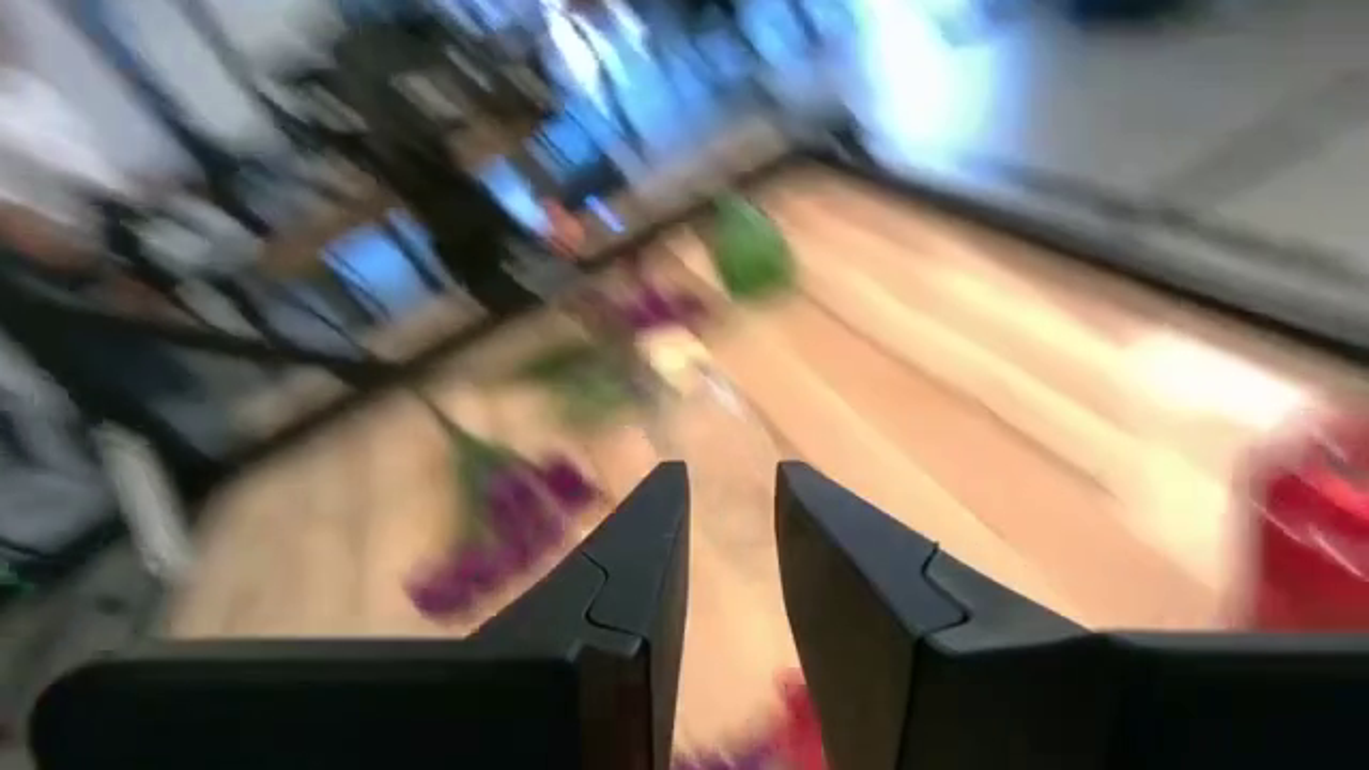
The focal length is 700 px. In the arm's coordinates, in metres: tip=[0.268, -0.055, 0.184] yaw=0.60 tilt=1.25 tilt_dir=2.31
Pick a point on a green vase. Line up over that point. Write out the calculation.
Green vase: at (749, 247)
Spot straight below the gripper: below the picture
Offset right in the picture ≈ -0.025 m
Offset up in the picture ≈ 0.346 m
Picture right, in the arm's axes = (cos(yaw), sin(yaw)) = (cos(0.60), sin(0.60)) = (0.825, 0.565)
Picture up, in the arm's axes = (-sin(yaw), cos(yaw)) = (-0.565, 0.825)
Move = offset right × picture right + offset up × picture up = -0.025 × (0.825, 0.565) + 0.346 × (-0.565, 0.825) = (-0.216, 0.271) m
Goal = tip + move = (0.268, -0.055) + (-0.216, 0.271) = (0.052, 0.216) m
Length of the move = √((-0.216)² + 0.271²) = 0.347 m
Lined up before moving (within 0.02 m)? 0.347 ≥ 0.02, so no
